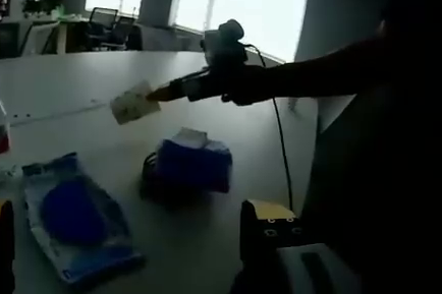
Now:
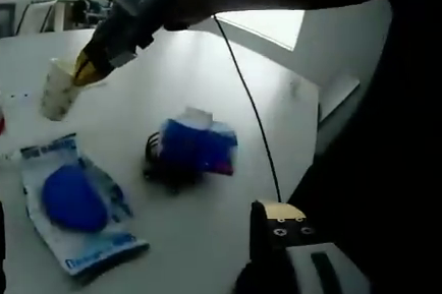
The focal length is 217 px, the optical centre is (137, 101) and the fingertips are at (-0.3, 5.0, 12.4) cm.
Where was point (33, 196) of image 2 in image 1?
[33, 211]
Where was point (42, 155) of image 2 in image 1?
[43, 172]
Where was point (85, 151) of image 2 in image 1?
[84, 169]
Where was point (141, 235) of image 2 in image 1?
[137, 248]
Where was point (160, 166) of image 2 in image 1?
[156, 184]
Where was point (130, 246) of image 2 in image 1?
[126, 259]
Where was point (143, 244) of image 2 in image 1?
[139, 257]
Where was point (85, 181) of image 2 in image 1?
[84, 197]
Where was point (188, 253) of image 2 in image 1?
[184, 266]
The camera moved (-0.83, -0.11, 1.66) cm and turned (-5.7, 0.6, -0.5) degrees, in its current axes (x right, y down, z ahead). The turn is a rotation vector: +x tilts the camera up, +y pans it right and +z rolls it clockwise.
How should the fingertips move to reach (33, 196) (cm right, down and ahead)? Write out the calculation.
Match in image 1: (33, 211)
Lens distortion: too large to triangulate
Depth by eye ≈ 24.8 cm
Right of the camera ≈ -14.1 cm
Down from the camera ≈ 12.9 cm
From the fingertips = (right, down, depth) - fingertips = (-14.1, 12.9, 24.8) - (-0.3, 5.0, 12.4) = (-13.8, 7.9, 12.4) cm
Is that point where the fingertips would close? no
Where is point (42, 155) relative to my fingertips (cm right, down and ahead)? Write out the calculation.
Match in image 1: (43, 172)
Lens distortion: too large to triangulate
Depth by eye ≈ 30.4 cm
Right of the camera ≈ -14.7 cm
Down from the camera ≈ 8.2 cm
From the fingertips = (right, down, depth) - fingertips = (-14.7, 8.2, 30.4) - (-0.3, 5.0, 12.4) = (-14.4, 3.2, 18.0) cm
Is that point where the fingertips would close? no
